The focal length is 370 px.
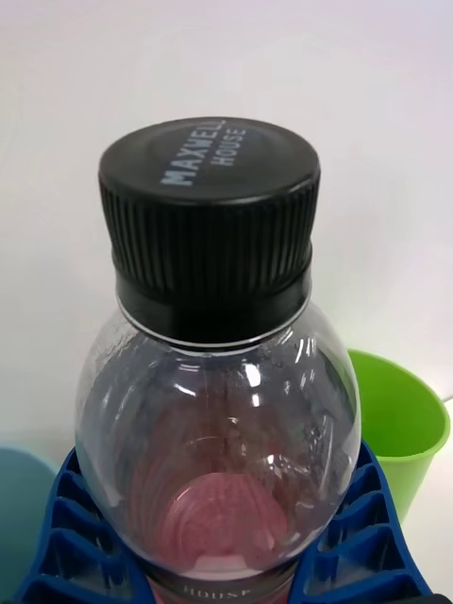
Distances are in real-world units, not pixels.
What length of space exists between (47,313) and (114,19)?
0.19 m

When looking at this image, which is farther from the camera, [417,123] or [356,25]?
[417,123]

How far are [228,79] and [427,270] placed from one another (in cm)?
35.9

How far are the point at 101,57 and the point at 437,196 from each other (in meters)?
0.38

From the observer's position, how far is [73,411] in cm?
30.2

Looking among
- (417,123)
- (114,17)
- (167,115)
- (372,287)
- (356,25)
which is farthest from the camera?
(372,287)

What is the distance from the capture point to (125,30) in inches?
8.62

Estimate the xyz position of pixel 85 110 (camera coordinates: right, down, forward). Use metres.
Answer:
(-0.085, -0.118, 0.225)

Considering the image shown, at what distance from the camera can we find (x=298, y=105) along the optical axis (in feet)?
0.97

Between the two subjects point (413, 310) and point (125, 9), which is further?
point (413, 310)

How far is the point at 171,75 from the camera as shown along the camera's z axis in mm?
241

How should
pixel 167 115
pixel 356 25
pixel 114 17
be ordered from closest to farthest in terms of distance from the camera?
pixel 114 17
pixel 167 115
pixel 356 25

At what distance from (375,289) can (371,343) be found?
8.0 cm

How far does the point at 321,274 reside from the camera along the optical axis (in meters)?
0.38

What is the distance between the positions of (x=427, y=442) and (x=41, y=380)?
339 mm

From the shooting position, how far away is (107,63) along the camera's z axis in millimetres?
221

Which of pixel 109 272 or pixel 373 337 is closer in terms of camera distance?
pixel 109 272

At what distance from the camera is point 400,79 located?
0.34 metres

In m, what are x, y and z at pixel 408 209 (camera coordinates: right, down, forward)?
(0.205, -0.105, 0.412)

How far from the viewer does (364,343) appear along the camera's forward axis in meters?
0.47

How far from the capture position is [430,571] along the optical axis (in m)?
0.42

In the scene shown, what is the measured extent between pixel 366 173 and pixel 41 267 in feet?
0.99

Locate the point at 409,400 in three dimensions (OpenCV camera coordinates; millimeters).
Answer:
(194, 102, 388)
